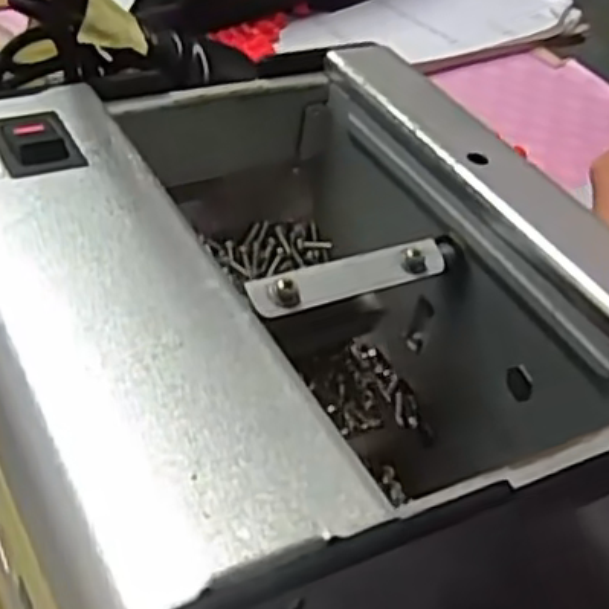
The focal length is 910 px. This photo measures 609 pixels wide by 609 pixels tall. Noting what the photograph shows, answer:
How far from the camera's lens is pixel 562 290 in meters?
0.17

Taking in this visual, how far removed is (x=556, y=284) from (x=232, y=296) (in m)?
0.07

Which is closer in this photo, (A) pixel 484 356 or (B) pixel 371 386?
(A) pixel 484 356

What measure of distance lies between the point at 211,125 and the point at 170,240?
6.5cm

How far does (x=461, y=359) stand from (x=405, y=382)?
0.03 metres

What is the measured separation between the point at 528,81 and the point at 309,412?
0.48m

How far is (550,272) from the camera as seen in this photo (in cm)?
17.7

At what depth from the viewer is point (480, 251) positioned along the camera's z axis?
192 millimetres

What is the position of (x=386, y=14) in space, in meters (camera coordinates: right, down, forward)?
(0.053, -0.191, 0.588)

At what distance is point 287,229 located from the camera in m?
0.24

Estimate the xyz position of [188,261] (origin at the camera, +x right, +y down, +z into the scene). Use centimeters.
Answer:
(-2.0, -0.8, 15.4)

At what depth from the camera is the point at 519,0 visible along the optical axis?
0.63m

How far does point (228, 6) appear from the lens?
0.53 metres

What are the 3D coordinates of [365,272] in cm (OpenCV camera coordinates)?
(1.2, -0.7, 18.6)

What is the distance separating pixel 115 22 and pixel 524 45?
43.4 cm

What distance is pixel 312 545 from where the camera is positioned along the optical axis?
0.12 m

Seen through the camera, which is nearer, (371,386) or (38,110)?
(38,110)

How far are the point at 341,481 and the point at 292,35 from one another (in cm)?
46.7

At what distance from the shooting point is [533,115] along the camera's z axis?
1.756 ft

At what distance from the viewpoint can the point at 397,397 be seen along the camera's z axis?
0.23 m
